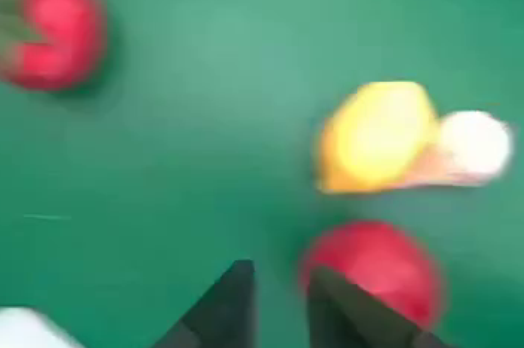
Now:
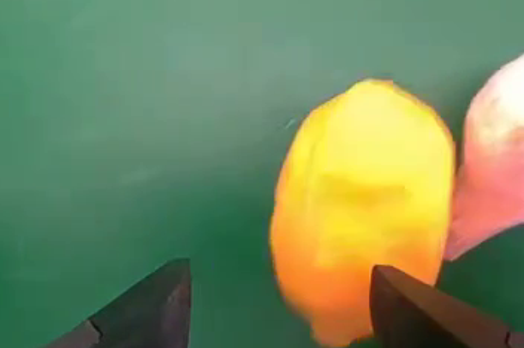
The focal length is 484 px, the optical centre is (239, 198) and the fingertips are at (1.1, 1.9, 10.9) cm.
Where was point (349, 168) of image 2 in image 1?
[386, 115]
